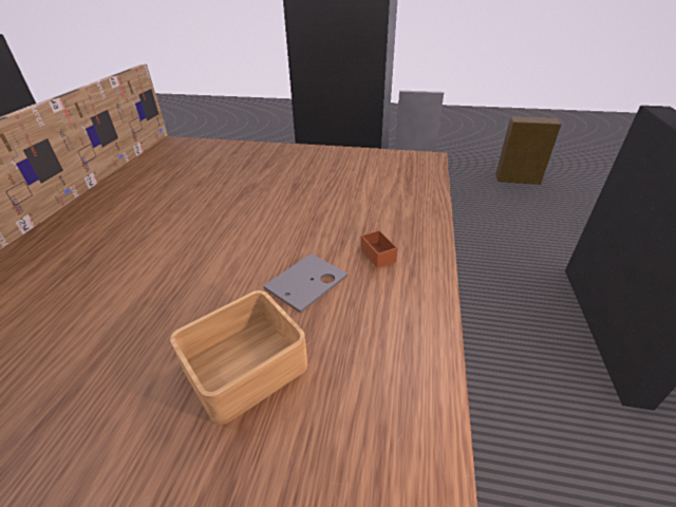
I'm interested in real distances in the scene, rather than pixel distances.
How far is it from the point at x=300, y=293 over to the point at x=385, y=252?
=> 19.9 cm
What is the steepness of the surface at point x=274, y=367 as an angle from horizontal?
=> 89°
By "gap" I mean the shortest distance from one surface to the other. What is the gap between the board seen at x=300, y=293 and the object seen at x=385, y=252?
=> 6.9 cm
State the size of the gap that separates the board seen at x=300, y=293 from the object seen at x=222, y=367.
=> 4.9 cm
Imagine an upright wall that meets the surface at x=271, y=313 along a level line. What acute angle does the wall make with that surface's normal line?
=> 89°
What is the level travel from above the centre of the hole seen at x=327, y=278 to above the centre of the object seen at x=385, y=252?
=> 14.1 cm
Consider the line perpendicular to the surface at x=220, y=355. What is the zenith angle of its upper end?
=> 0°
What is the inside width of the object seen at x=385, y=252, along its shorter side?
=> 4.5 cm
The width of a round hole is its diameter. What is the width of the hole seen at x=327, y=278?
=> 3.1 cm
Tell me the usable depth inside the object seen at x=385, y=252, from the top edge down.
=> 3.6 cm
